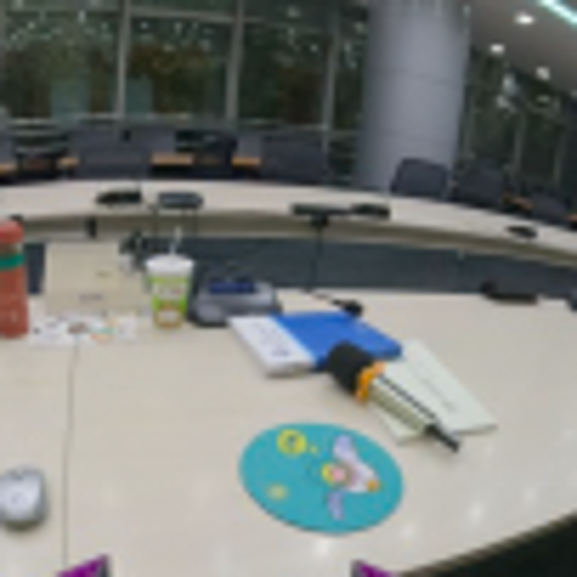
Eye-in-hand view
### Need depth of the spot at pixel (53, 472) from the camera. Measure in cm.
approximately 54.3 cm

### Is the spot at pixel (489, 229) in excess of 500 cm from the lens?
no

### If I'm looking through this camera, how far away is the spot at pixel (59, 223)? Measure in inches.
approximately 74.5 in

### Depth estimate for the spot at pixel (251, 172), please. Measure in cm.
approximately 418.0 cm

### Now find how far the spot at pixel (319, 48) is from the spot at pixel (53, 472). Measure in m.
approximately 6.266 m

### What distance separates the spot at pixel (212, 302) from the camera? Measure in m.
approximately 1.030 m

